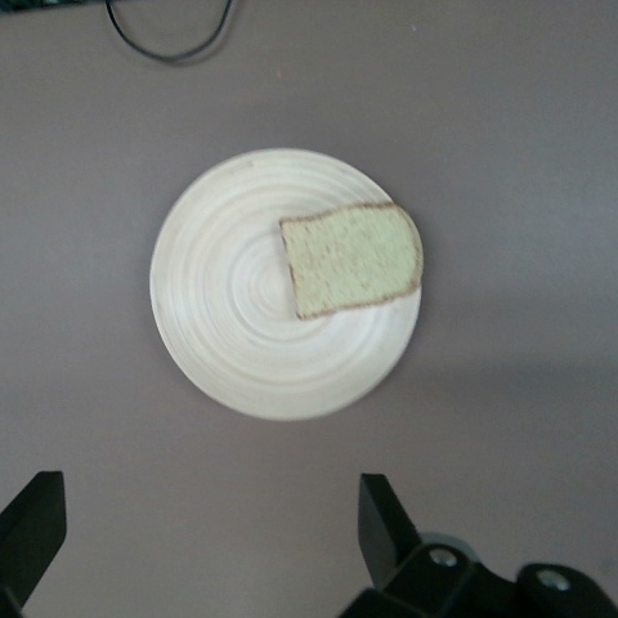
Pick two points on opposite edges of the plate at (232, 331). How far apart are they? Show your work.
True span ≈ 30.8 cm
Edges: (238, 155), (324, 413)
Span in the image = √((324 - 238)² + (413 - 155)²) = 272 px
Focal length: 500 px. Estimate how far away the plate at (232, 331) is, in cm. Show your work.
Depth = focal length × true span / span in the image = 500 × 30.8 / 272 = 56.6 cm
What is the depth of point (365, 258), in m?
0.536
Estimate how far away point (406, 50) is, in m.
0.555
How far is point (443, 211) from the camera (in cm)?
56.6
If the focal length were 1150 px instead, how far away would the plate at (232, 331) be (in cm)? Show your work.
Depth = focal length × true span / span in the image = 1150 × 30.8 / 272 = 130.2 cm
